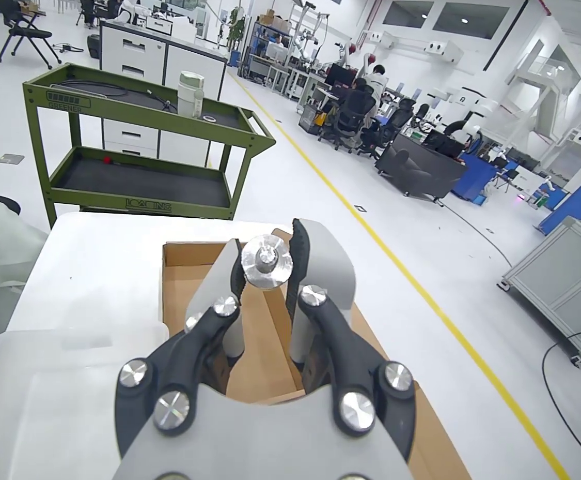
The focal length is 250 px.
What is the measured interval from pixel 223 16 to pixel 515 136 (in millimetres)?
7737

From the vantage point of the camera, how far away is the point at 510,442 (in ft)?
3.856

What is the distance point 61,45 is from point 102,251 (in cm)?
505.5

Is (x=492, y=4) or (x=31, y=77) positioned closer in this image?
(x=31, y=77)

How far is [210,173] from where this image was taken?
1.222 meters

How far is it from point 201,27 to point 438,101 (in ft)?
18.617

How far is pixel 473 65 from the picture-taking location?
582.1cm

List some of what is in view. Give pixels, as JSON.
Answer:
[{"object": "silvery disc", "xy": [266, 261]}]

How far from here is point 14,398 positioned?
275 mm

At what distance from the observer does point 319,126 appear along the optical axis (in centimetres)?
437.3

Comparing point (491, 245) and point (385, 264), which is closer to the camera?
point (385, 264)

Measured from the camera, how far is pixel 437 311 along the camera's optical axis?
1.770 m

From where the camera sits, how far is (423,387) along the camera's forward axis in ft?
4.034

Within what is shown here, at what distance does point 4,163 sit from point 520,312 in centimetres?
421.1

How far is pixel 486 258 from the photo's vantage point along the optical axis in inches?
117.45

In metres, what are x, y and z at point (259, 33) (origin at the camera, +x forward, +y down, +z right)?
(5.600, -4.811, -0.729)

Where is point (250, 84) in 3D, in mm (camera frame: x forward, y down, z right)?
(5791, -3704, -964)

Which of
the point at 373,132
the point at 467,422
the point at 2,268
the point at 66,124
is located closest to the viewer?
the point at 2,268
